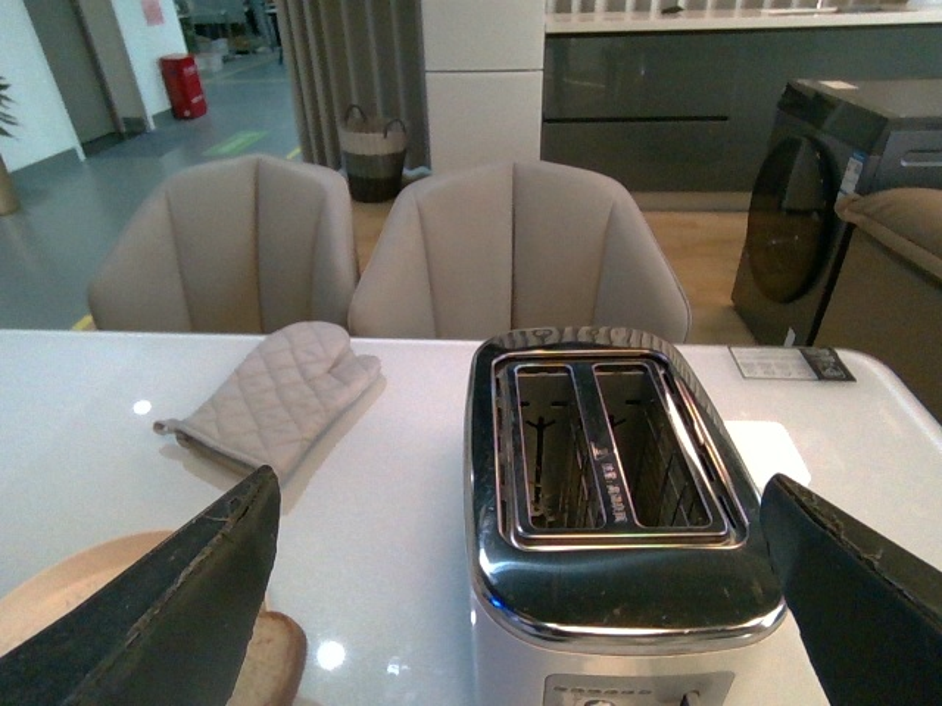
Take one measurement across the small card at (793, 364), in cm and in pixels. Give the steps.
True size: about 13.5 cm
Opposite edges: (736, 364), (842, 364)
Size in the image = 842 - 736 = 106 px
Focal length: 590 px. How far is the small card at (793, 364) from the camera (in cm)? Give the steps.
Distance from the camera = focal length * true size / size in the image = 590 * 13.5 / 106 = 75.1 cm
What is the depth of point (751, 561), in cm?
26.7
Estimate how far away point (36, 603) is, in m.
0.436
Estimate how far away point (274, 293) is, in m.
1.019
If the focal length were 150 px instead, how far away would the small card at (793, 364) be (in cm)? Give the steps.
Distance from the camera = focal length * true size / size in the image = 150 * 13.5 / 106 = 19.1 cm
